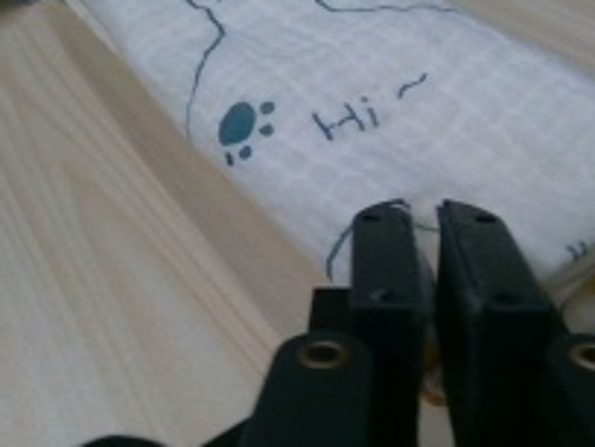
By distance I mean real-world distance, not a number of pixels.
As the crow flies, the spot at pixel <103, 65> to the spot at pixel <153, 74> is 6 cm.
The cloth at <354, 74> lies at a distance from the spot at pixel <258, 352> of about 6 cm.
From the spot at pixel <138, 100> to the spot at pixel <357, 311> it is 15 cm.
